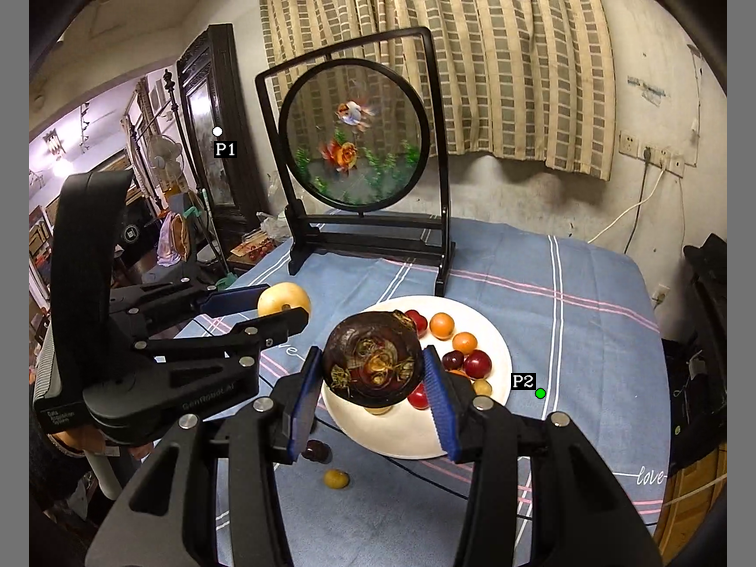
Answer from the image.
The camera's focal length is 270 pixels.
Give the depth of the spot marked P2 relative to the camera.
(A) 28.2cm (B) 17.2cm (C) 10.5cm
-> (A)
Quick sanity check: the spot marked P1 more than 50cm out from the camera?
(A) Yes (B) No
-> (A)
